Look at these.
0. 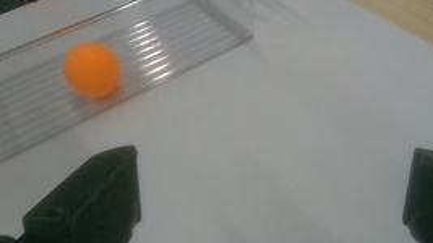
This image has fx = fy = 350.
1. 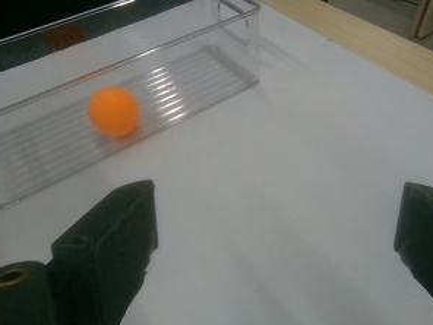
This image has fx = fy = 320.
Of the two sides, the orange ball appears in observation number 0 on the left.
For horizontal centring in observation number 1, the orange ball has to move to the right.
